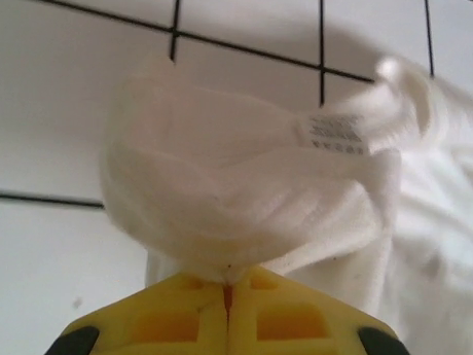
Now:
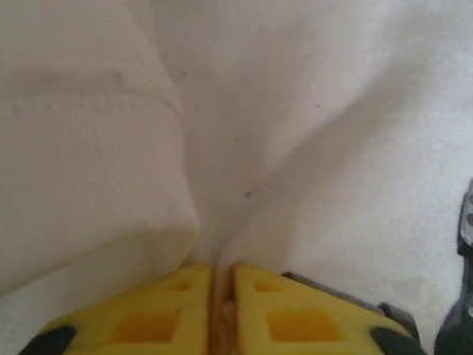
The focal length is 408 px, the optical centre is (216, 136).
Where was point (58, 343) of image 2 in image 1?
on the gripper
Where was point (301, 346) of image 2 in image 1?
on the gripper
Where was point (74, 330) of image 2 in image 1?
on the gripper
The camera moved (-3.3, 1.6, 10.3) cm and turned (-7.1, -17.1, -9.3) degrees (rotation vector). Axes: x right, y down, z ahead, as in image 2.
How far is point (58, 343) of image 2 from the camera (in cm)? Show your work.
In image 1: it moves with the camera, so can't triangulate
Estimated depth ≈ 6.0 cm
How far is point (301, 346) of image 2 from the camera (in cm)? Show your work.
In image 1: it moves with the camera, so can't triangulate
Estimated depth ≈ 6.0 cm
